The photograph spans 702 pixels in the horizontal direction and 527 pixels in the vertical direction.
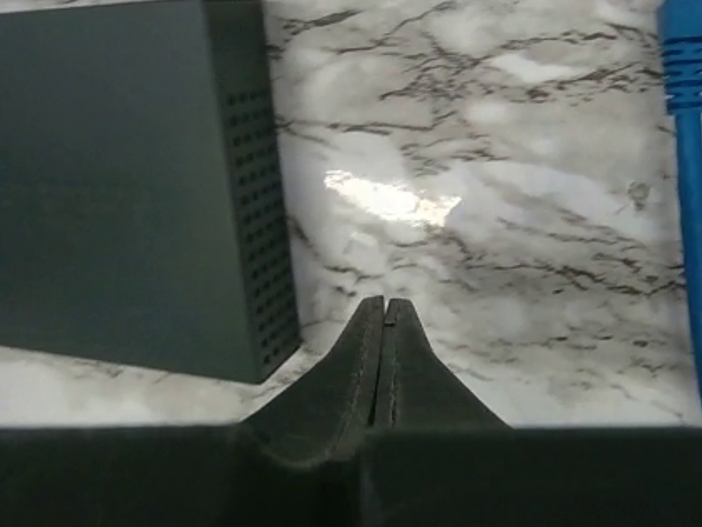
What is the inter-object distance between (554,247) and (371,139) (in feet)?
0.178

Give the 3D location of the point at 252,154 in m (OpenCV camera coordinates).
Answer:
(-0.025, -0.028, 0.168)

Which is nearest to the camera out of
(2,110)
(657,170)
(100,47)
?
(657,170)

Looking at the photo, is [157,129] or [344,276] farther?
[344,276]

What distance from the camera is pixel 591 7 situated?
0.136 meters

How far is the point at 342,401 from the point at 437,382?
0.015 m

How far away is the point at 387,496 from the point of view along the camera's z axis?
0.033 m

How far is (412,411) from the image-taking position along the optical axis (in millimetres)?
86

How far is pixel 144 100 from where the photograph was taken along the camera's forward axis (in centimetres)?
16.2

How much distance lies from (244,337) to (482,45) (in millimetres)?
96

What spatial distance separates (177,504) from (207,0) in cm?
13.7

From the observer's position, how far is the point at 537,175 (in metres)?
0.154

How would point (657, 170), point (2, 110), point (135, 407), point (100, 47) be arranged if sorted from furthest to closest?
point (135, 407)
point (2, 110)
point (100, 47)
point (657, 170)

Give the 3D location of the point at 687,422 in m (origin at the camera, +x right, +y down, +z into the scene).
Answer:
(0.085, 0.040, 0.160)

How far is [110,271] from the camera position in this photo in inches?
7.39

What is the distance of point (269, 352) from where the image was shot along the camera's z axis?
0.608 ft

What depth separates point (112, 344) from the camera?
0.663 feet

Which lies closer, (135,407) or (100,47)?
(100,47)

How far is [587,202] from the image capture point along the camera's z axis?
0.495ft

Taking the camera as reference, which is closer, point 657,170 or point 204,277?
point 657,170

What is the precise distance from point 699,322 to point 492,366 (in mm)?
59

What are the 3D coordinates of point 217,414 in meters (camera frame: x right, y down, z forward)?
(-0.044, 0.050, 0.227)
